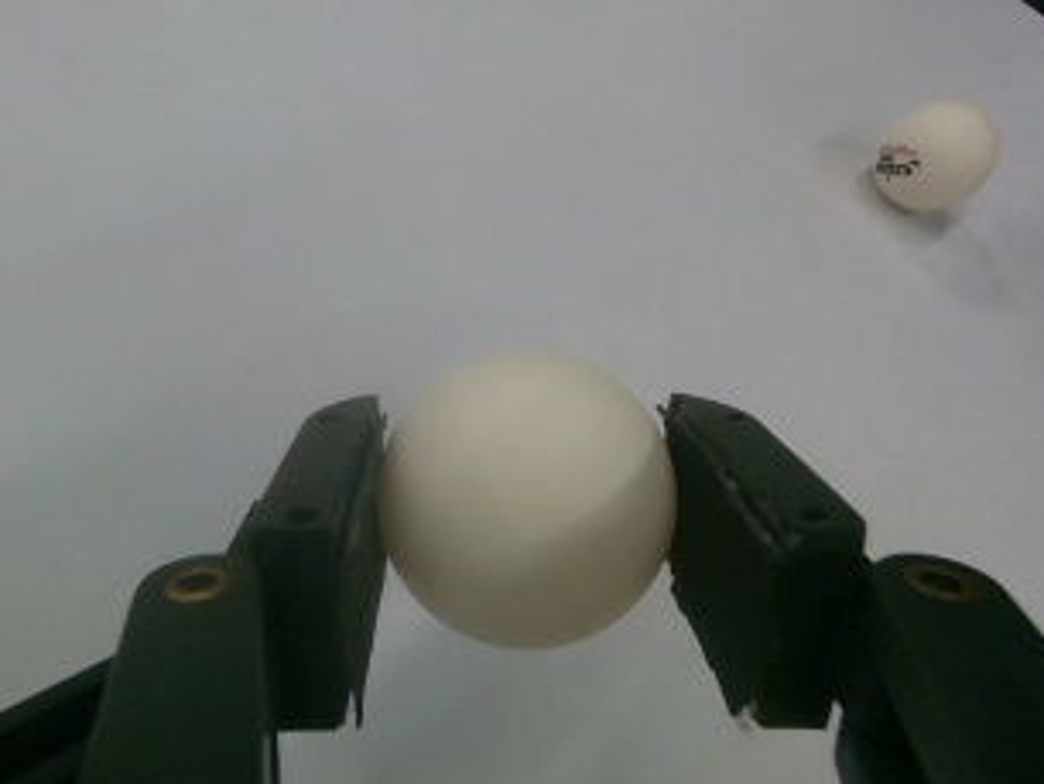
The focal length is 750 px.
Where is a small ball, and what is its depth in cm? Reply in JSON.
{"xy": [936, 155], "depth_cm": 26.7}
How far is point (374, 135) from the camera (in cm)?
25.3
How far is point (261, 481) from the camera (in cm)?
18.8
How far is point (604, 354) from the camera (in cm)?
22.9
